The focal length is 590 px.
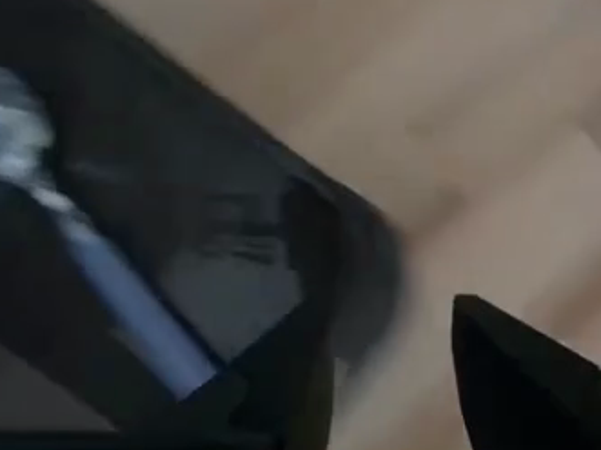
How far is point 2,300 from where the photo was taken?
22.8cm

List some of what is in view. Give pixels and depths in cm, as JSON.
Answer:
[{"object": "tray", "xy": [220, 229], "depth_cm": 22.2}]

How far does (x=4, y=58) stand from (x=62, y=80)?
22 millimetres

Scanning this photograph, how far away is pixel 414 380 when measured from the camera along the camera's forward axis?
225 millimetres

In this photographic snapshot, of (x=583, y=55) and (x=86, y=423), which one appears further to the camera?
(x=86, y=423)

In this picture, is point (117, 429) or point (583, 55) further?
point (117, 429)

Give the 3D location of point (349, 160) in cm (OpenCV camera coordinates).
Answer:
(1.9, -2.4, 21.7)

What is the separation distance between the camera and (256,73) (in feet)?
0.705

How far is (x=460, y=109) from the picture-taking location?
21.3 centimetres

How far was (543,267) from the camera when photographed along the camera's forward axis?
21.8cm

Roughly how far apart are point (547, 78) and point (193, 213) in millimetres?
140

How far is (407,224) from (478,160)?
0.116 feet

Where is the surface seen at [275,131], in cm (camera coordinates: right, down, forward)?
(-0.9, -3.4, 21.7)

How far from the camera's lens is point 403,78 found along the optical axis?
213 mm

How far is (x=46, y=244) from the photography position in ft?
0.738

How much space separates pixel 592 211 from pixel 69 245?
0.645ft

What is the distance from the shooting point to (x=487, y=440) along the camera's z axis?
86mm
